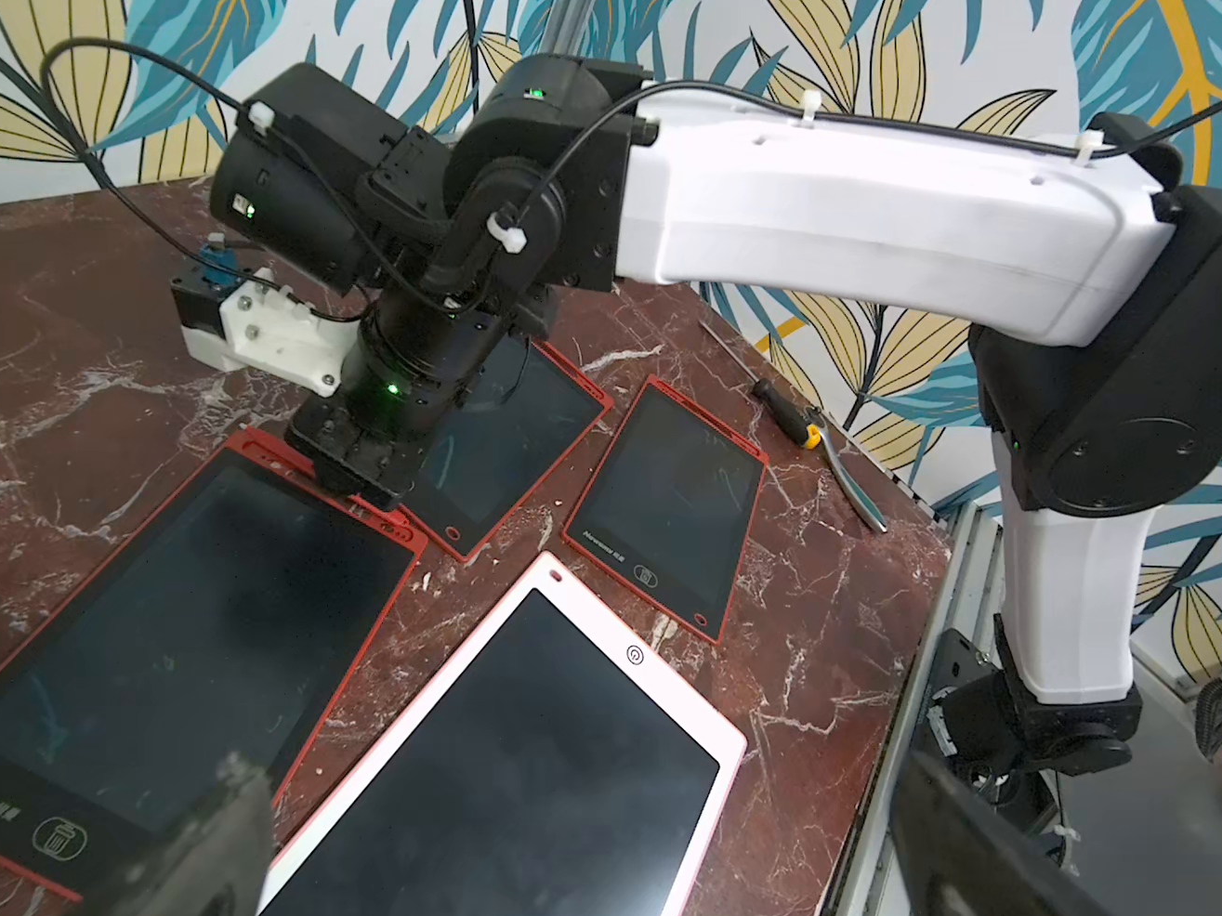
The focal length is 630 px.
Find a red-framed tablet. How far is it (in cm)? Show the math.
Pixel: (665, 510)
Opposite edges: (600, 464), (744, 543)
Apparent size = sqrt((744 - 600)^2 + (543 - 464)^2) = 164 px
Actual size ≈ 14.3 cm
Distance from the camera = focal length * actual size / apparent size = 630 * 14.3 / 164 = 54.9 cm
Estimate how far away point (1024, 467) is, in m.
0.274
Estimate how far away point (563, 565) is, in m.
0.459
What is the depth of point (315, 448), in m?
0.310
